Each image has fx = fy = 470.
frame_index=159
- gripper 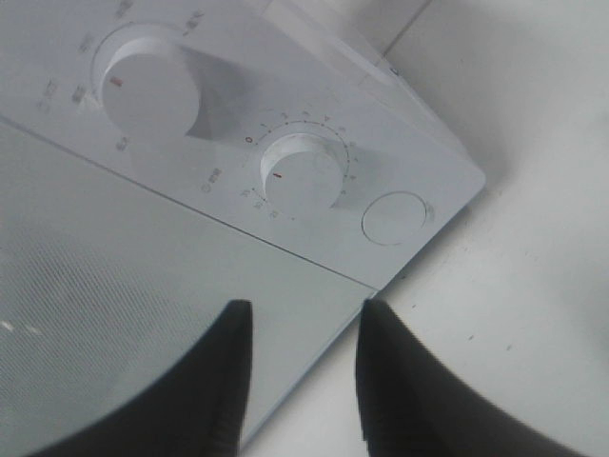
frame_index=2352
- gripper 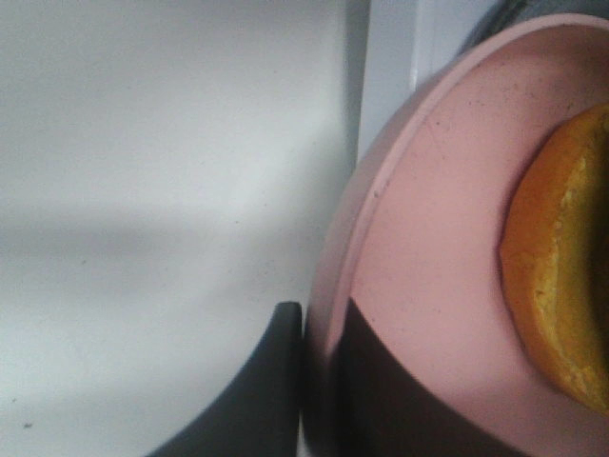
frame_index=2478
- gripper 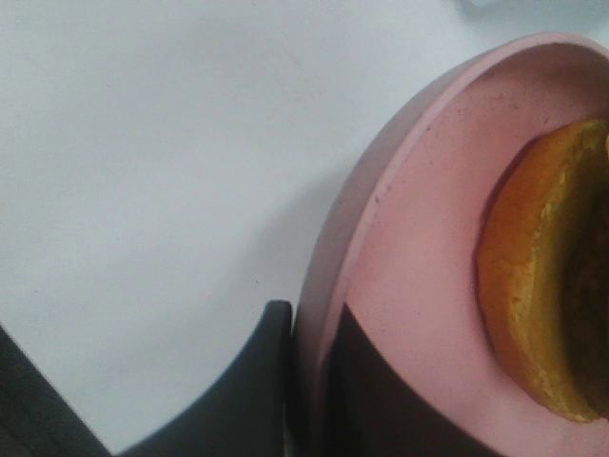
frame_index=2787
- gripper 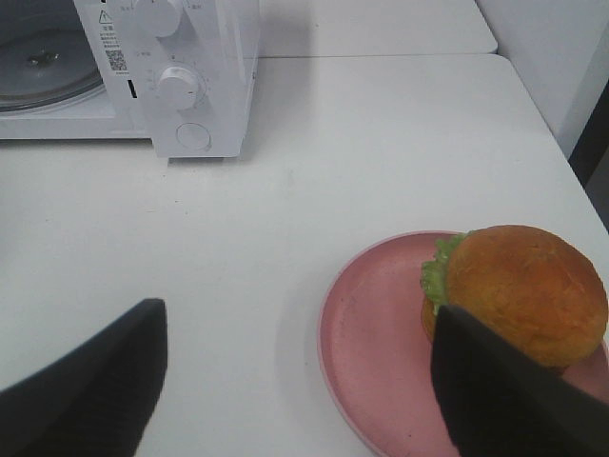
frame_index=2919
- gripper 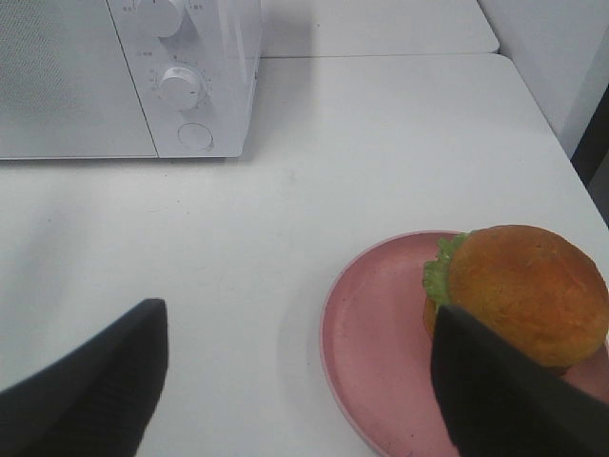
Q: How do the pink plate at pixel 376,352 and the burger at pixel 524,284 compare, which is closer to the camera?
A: The burger.
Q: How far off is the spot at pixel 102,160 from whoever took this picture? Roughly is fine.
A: 53 centimeters.
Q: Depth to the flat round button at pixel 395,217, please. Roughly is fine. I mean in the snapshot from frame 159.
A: 24 centimeters.
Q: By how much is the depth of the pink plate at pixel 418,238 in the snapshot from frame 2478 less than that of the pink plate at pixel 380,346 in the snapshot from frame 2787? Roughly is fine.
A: 22 centimeters.
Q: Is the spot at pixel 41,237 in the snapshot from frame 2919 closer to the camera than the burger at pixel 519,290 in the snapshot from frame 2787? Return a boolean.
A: False
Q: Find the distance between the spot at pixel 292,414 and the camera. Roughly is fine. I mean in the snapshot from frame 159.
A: 32 centimeters.
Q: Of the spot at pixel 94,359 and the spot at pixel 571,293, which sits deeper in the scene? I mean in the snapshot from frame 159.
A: The spot at pixel 94,359.
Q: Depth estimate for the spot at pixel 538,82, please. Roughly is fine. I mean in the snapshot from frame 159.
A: 26 centimeters.
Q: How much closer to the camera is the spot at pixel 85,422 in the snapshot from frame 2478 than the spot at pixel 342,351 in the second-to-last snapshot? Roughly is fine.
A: 13 centimeters.
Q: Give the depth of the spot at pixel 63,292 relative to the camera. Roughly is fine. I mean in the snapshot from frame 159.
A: 24 centimeters.
